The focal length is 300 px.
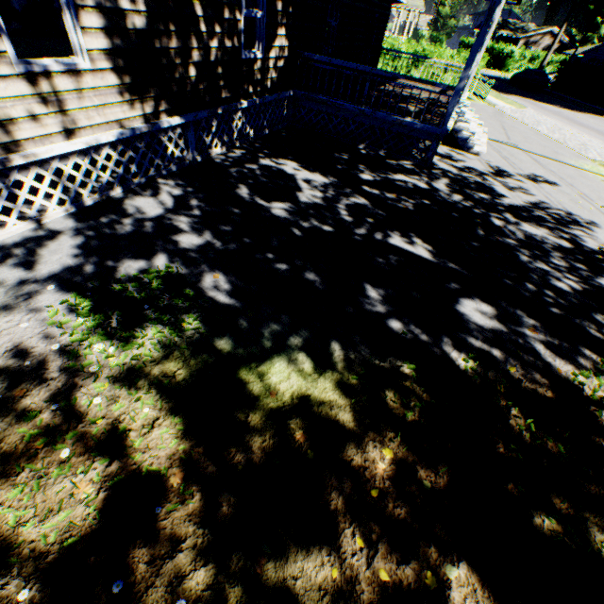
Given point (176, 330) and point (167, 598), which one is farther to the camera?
point (176, 330)

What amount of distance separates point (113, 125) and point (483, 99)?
80.7ft

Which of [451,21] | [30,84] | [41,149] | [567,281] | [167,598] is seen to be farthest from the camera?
[451,21]

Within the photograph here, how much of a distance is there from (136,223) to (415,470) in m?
5.49

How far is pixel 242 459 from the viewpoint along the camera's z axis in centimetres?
281

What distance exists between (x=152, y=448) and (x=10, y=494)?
1.00 meters

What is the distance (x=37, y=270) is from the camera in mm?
4137

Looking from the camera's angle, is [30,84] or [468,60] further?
[468,60]

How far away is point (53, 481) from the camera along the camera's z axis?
249cm

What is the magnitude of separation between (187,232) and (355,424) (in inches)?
162

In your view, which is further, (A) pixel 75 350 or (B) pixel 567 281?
(B) pixel 567 281

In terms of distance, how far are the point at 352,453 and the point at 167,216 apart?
195 inches

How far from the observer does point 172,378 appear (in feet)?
10.8

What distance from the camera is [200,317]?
3.95 meters

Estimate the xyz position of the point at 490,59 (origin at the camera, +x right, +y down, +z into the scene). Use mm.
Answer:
(30607, -39352, 49094)

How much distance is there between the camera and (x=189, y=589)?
2158mm

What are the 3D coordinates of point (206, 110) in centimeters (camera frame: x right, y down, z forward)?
(-217, -433, 684)

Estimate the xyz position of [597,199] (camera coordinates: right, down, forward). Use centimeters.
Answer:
(940, -325, 959)

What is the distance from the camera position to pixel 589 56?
41.7m

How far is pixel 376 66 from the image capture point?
16594 mm

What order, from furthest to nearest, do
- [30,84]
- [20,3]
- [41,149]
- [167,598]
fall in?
[20,3] → [41,149] → [30,84] → [167,598]

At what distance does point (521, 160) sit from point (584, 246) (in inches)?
255

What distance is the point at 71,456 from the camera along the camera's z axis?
2.60 metres
